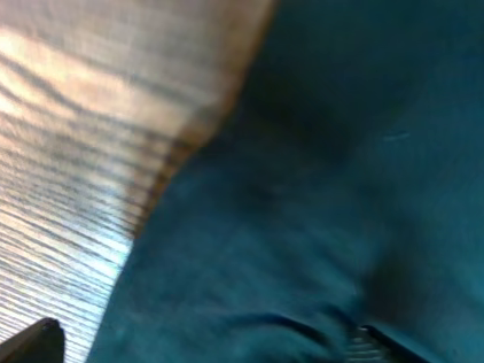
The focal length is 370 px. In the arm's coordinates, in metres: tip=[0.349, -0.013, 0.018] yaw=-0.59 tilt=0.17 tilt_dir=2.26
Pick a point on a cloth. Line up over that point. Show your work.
Cloth: at (369, 206)
Where the gripper would land: (218, 283)
Error right in the image: about 0.041 m
Error up in the image: about 0.031 m
Image right, in the arm's axes = (cos(yaw), sin(yaw)) = (cos(-0.59), sin(-0.59)) = (0.831, -0.556)
Image up, in the arm's axes = (-sin(yaw), cos(yaw)) = (0.556, 0.831)
Move = error right * image right + error up * image up = 0.041 * (0.831, -0.556) + 0.031 * (0.556, 0.831) = (0.051, 0.003) m
New position = tip + move = (0.349, -0.013) + (0.051, 0.003) = (0.400, -0.010) m
Length of the move = sqrt(0.051^2 + 0.003^2) = 0.051 m
Lined up before the move (within 0.02 m)? 0.051 >= 0.02, so no
